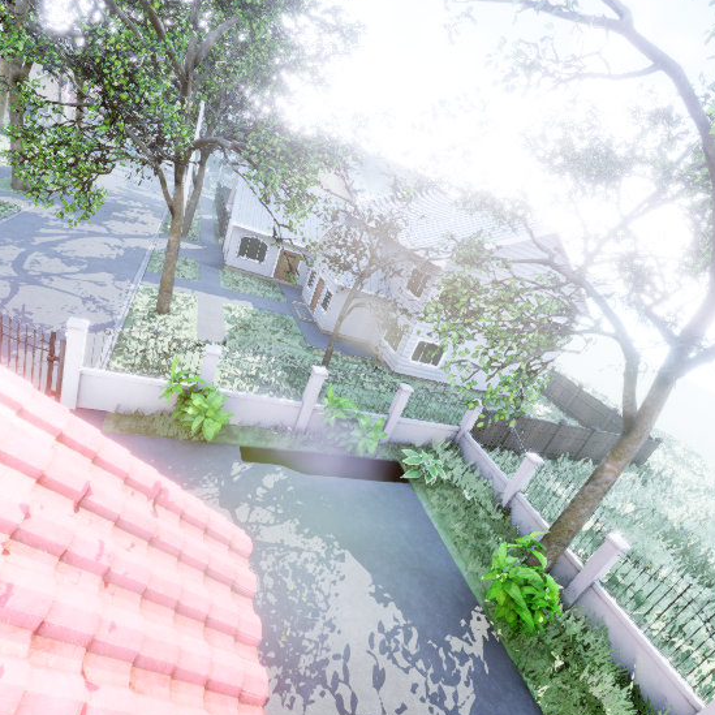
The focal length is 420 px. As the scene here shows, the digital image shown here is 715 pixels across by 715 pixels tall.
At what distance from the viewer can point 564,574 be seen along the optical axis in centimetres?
1153

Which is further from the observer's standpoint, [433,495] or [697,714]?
[433,495]

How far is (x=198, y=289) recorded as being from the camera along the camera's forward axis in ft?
75.5

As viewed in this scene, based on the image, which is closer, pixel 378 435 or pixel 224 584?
pixel 224 584

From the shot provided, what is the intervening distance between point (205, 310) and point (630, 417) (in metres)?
18.1

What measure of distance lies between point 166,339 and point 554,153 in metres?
25.7

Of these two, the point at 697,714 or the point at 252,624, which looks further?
the point at 697,714

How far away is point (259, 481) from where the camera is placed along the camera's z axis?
1139 centimetres

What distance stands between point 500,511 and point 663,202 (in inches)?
1266

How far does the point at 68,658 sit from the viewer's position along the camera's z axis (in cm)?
263

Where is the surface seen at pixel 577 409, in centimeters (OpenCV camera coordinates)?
(1376, 333, 2608)

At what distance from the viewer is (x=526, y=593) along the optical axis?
9080 mm

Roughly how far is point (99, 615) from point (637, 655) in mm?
11949

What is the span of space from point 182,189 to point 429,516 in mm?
15254

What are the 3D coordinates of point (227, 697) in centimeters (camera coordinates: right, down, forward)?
(-115, 301, 353)

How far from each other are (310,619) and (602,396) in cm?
3610

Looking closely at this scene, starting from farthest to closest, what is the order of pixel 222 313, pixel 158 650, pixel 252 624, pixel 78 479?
1. pixel 222 313
2. pixel 252 624
3. pixel 78 479
4. pixel 158 650

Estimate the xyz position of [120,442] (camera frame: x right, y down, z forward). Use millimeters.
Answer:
(-6243, 2251, 10812)

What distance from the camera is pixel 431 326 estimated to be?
68.7 ft

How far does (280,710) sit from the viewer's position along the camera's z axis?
6660 mm

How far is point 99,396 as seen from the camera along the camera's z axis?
11.5 meters

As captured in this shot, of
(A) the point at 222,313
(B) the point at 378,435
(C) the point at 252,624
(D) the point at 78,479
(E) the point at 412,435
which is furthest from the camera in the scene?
(A) the point at 222,313

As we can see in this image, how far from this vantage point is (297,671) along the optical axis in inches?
288
